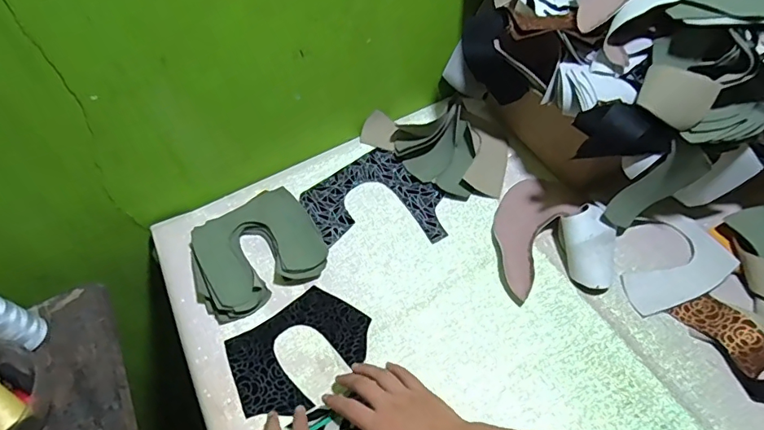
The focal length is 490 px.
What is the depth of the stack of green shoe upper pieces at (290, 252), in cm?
61.2
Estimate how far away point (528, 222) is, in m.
0.592
